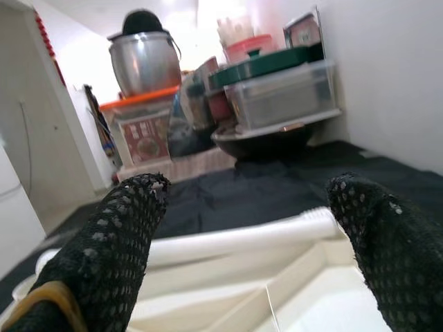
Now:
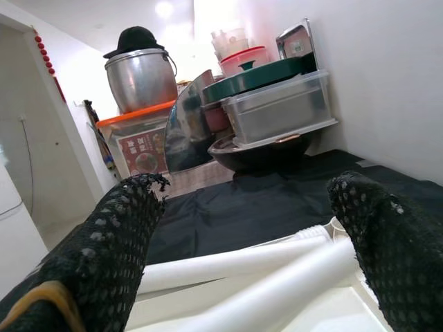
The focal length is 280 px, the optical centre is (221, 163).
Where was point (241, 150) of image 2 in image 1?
[245, 138]
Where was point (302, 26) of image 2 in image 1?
[311, 15]
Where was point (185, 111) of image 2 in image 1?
[189, 98]
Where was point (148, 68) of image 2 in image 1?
[153, 52]
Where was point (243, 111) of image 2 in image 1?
[248, 98]
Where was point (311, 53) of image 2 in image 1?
[319, 42]
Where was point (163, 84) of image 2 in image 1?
[167, 70]
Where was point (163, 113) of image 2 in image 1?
[167, 98]
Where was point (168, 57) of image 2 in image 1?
[173, 42]
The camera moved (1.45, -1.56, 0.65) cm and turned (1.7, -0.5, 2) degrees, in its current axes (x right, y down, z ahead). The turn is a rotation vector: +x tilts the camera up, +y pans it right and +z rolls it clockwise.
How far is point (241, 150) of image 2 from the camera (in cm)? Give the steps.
Match in image 1: (245, 138)
Lens distortion: small
Corrected for the turn = (245, 138) rotated by (-1.7, 0.5, -2) degrees = (247, 145)
Shift in x = 247 − 241 = 6 px, too small to triangulate
Estimated depth ≈ 76.9 cm
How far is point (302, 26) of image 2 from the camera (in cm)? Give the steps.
Match in image 1: (311, 15)
Lens distortion: small
Corrected for the turn = (311, 15) rotated by (-1.7, 0.5, -2) degrees = (307, 22)
Shift in x = 307 − 302 = 5 px, too small to triangulate
Estimated depth ≈ 76.7 cm
